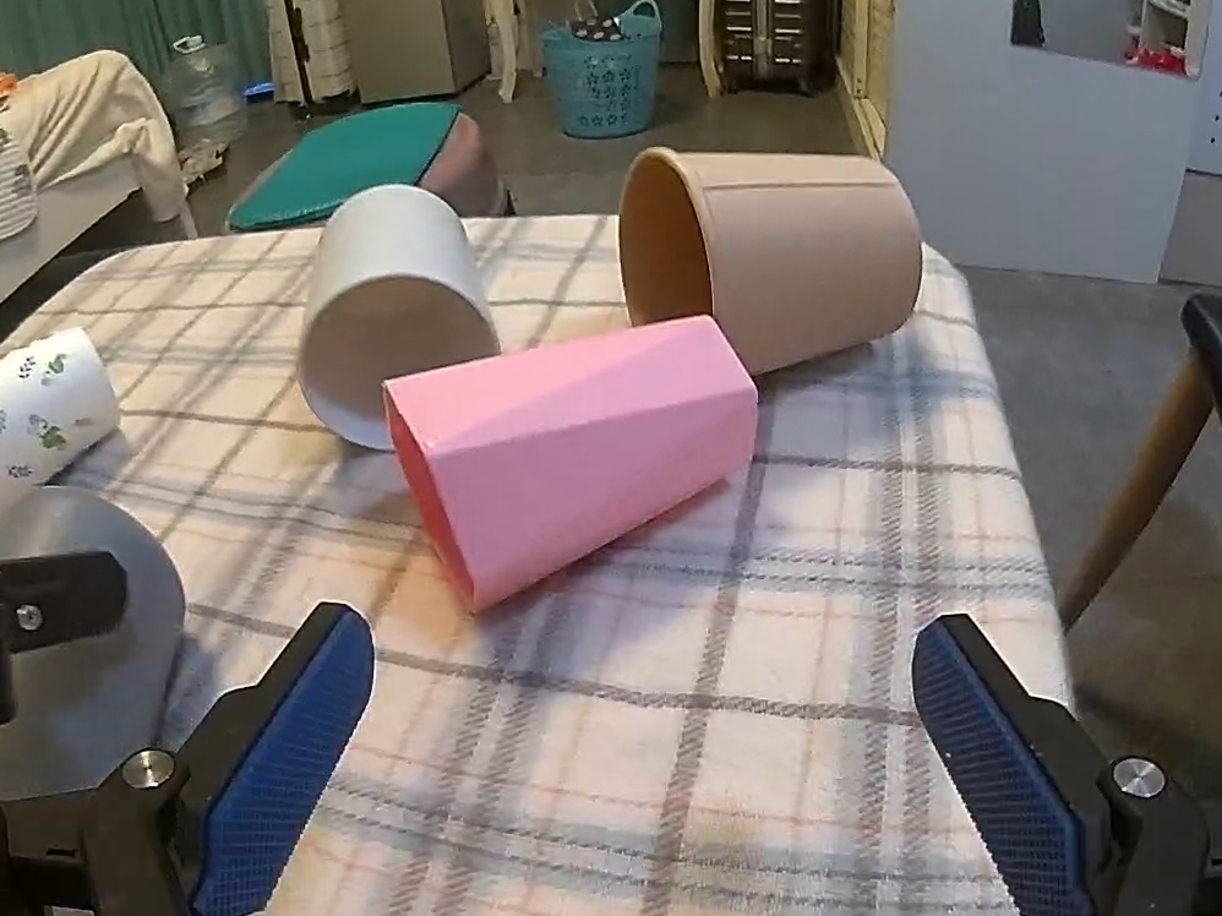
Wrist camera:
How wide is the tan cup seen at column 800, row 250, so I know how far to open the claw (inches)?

2.9 inches

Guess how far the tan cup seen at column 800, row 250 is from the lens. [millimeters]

233 millimeters

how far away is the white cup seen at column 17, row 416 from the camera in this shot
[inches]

9.0 inches

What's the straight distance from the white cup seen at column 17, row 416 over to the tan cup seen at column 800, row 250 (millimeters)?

311 millimeters

